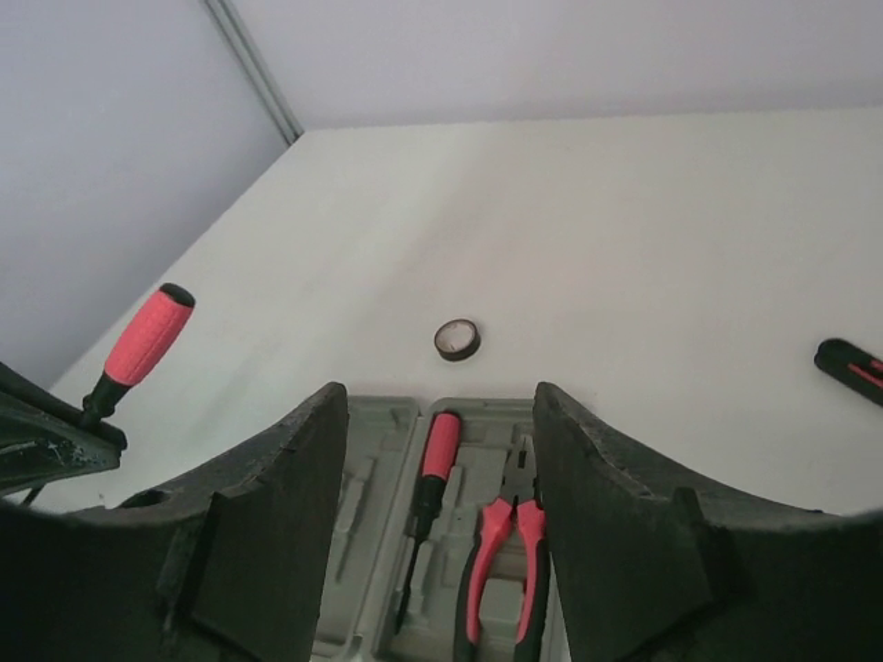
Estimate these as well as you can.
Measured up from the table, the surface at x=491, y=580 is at 21 mm.
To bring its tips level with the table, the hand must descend 258 mm.
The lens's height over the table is 374 mm.
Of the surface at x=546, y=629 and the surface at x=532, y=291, the surface at x=532, y=291 is lower.
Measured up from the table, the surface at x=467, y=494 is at 19 mm.
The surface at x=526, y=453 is 21 mm above the table.
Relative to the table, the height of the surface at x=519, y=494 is 21 mm.
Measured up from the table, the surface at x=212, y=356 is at 0 mm.
